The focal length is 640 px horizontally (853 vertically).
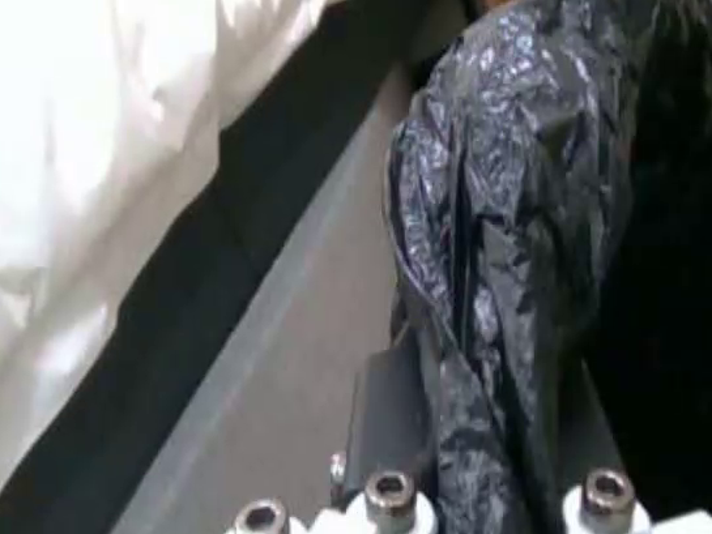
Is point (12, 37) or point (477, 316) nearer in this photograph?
point (477, 316)

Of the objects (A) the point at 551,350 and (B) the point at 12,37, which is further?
(B) the point at 12,37

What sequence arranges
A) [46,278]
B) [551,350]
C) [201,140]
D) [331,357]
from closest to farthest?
[551,350], [46,278], [201,140], [331,357]

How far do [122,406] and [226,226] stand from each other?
17.0 centimetres

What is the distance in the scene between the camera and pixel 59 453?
16.86 inches

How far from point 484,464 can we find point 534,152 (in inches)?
1.67

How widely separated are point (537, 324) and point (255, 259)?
21.49 inches

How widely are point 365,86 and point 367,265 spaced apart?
21.9 centimetres

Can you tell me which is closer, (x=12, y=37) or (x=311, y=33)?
(x=12, y=37)

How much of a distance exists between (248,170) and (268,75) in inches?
2.80

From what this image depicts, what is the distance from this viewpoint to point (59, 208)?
414mm

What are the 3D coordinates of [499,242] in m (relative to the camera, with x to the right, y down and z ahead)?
(0.025, -0.003, 0.110)

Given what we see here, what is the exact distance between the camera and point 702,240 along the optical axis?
0.549 feet

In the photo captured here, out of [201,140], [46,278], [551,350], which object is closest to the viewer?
[551,350]

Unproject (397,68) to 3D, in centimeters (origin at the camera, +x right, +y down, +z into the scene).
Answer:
(6.8, -22.7, 100.1)

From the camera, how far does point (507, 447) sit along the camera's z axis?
10.2 centimetres

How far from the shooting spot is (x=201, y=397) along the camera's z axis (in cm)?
54.4

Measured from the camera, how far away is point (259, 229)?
64.7cm

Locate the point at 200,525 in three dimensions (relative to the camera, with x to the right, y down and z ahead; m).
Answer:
(-0.122, 0.153, 0.502)

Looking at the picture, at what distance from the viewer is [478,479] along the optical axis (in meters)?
0.10

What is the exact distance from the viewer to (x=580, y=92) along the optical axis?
12.0 cm

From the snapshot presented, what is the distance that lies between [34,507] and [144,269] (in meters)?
0.15

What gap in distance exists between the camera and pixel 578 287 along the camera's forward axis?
0.377ft
